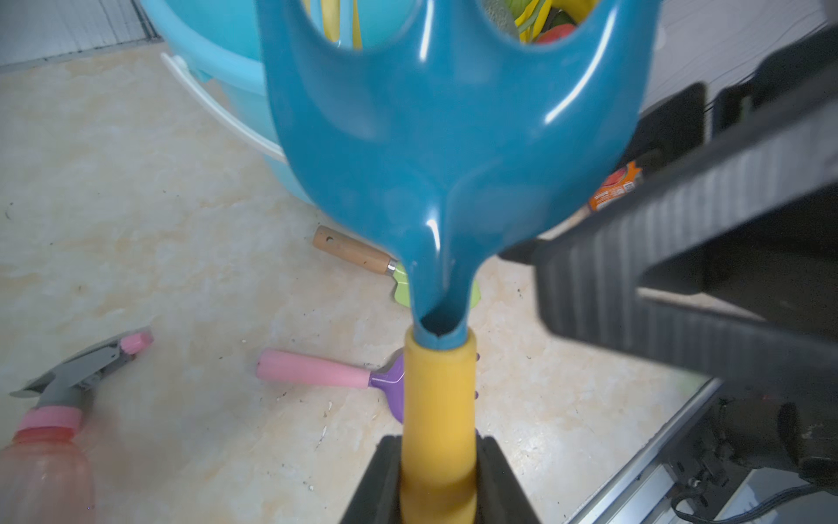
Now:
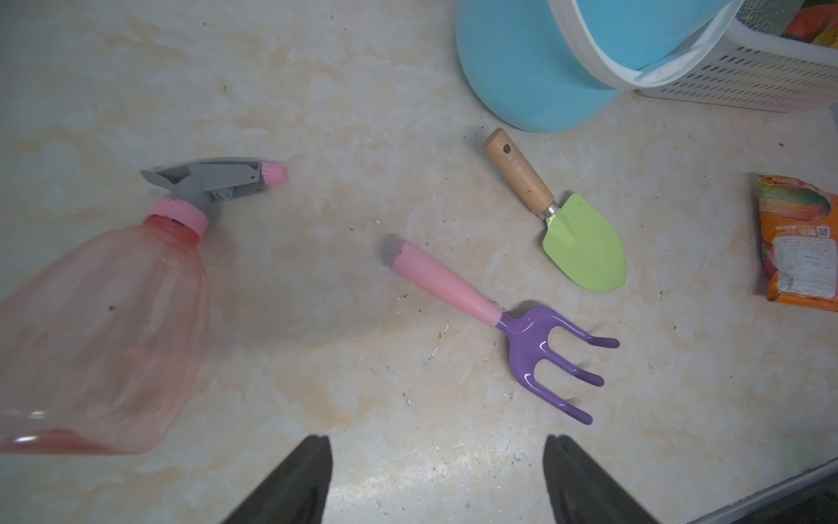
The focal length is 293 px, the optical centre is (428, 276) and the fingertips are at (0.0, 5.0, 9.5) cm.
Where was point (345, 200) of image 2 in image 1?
[210, 335]
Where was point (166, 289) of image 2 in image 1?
[33, 495]
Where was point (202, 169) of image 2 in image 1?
[65, 368]
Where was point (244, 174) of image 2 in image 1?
[105, 356]
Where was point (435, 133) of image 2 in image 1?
[278, 245]
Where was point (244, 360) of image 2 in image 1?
[145, 517]
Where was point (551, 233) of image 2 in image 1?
[401, 285]
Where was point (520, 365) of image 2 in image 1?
[404, 410]
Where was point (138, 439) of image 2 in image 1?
out of view
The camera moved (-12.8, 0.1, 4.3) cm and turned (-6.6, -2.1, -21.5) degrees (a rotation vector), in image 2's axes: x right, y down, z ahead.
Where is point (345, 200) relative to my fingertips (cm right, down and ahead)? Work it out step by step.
Same point in image 1: (210, 335)
Lens distortion: small
Without the rotation = (210, 335) rotated by (6.6, 2.1, 21.5) degrees = (226, 221)
Disparity in x = 226 − 345 = -119 px
Pixels from centre = 226 − 428 = -202 px
Depth = (focal length × move right − pixels from centre × move ahead) ÷ disparity = (293 × (-12.8) − (-202) × 4.3) ÷ (-119) = (-3750.4 − (-868.6)) ÷ (-119) = -2881.8 ÷ (-119) = 24.2 cm
Right of the camera ≈ -6.8 cm
Down from the camera ≈ -5.9 cm
Offset = (right, down, depth) − fingertips = (-6.8, -5.9, 24.2) − (0.0, 5.0, 9.5) = (-6.8, -10.9, 14.7) cm
Between the fingers? no
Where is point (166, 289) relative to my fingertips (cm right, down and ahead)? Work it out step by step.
Same point in image 1: (33, 495)
Lens distortion: small
Without the rotation = (33, 495) rotated by (6.6, 2.1, 21.5) degrees = (37, 300)
Disparity in x = 37 − 166 = -129 px
Pixels from centre = 37 − 428 = -391 px
Depth = (focal length × move right − pixels from centre × move ahead) ÷ disparity = (293 × (-12.8) − (-391) × 4.3) ÷ (-129) = (-3750.4 − (-1681.3)) ÷ (-129) = -2069.1 ÷ (-129) = 16.0 cm
Right of the camera = (x − centre x) × depth ÷ focal length = (166 − 428) × 16.0 ÷ 293 = -14.3 cm
Down from the camera = (y − centre y) × depth ÷ focal length = (289 − 276) × 16.0 ÷ 293 = 0.7 cm
Offset = (right, down, depth) − fingertips = (-14.3, 0.7, 16.0) − (0.0, 5.0, 9.5) = (-14.3, -4.3, 6.5) cm
Between the fingers? no
